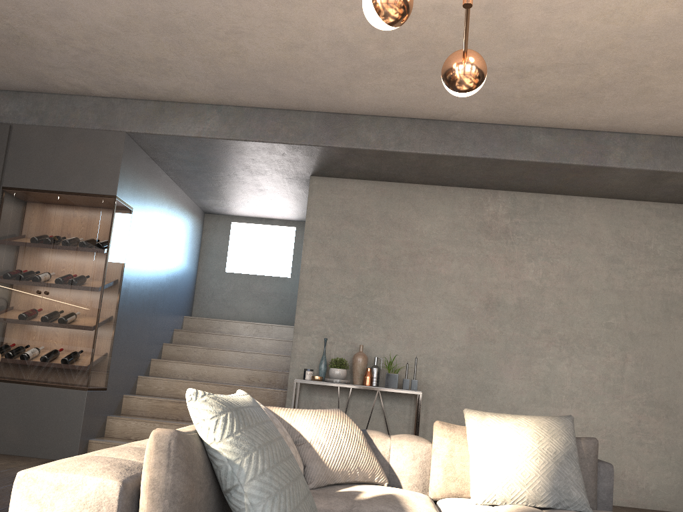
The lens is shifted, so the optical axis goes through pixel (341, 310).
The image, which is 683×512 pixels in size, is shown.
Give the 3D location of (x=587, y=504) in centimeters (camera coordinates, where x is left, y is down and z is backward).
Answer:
(-105, 83, -252)

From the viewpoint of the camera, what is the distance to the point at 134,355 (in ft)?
18.4

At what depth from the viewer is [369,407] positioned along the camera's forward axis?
5335 millimetres

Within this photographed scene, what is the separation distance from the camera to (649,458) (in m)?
5.16

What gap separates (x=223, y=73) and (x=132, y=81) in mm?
831

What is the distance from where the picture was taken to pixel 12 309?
487cm

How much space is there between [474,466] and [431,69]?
2.80m

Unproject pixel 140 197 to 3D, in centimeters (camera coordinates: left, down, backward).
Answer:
(185, -103, -542)

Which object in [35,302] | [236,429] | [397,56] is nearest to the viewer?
[236,429]

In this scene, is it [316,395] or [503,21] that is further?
[316,395]

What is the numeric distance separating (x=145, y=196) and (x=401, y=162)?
7.91 feet

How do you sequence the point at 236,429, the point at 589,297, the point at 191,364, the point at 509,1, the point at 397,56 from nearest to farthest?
the point at 236,429 → the point at 509,1 → the point at 397,56 → the point at 589,297 → the point at 191,364

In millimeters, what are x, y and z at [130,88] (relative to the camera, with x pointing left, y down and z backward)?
(1738, -1826, -4849)

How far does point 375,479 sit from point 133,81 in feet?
12.3

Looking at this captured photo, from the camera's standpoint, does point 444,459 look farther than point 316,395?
No

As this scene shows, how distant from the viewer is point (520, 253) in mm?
5445

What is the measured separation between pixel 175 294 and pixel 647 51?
497cm

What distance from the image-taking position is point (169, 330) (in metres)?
6.47

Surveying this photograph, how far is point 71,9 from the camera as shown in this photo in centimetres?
383

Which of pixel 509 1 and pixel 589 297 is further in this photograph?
pixel 589 297

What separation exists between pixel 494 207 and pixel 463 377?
5.30 feet

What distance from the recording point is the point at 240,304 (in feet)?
23.7

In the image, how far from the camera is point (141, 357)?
578cm
